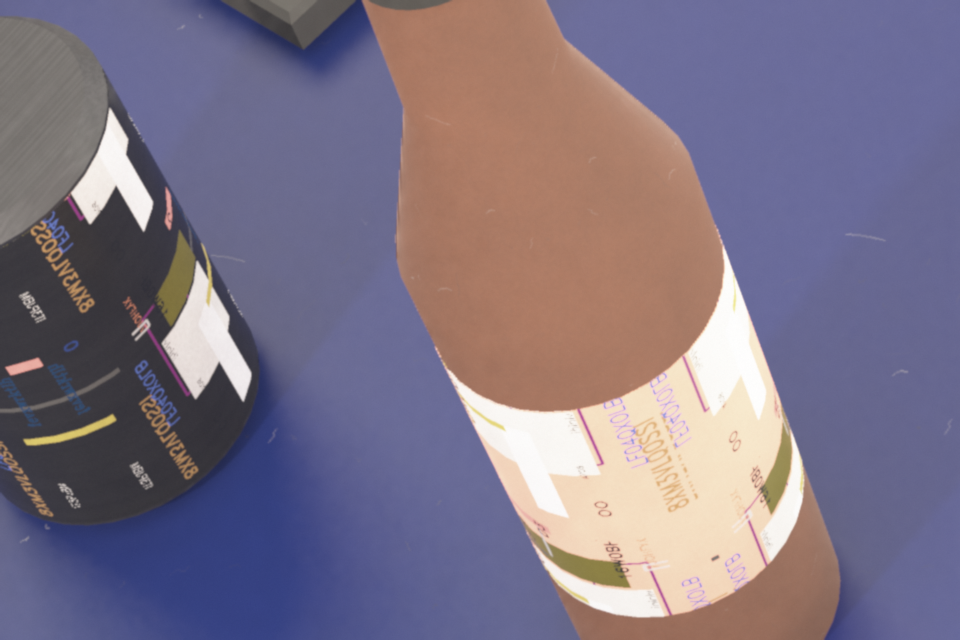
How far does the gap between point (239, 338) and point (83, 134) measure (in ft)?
0.296

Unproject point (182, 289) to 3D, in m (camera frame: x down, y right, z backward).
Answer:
(-0.007, -0.069, -0.752)

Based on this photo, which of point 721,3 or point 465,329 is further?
point 721,3

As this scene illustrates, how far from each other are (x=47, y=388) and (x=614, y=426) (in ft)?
0.558

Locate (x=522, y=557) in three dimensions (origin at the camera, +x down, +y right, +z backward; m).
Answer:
(0.055, 0.010, -0.745)

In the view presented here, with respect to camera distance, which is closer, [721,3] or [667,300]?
[667,300]

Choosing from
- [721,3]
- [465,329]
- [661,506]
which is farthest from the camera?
[721,3]

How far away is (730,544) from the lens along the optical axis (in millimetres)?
663

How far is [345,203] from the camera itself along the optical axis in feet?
2.714

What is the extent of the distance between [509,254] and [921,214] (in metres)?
0.206

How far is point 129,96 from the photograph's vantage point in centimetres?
87.4

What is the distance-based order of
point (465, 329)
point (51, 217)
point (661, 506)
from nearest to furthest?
point (465, 329)
point (661, 506)
point (51, 217)

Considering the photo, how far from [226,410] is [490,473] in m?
0.067

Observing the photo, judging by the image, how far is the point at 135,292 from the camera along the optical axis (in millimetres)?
736

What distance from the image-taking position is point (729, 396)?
638 millimetres

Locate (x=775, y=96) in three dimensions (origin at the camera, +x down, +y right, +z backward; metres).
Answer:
(-0.056, 0.074, -0.808)

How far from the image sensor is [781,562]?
680 mm

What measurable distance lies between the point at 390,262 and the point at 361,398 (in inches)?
1.64

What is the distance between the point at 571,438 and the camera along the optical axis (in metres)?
0.626

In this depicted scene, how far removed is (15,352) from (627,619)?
15.4 cm

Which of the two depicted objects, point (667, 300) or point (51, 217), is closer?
point (667, 300)

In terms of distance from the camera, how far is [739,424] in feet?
2.116

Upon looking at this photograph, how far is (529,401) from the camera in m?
0.619
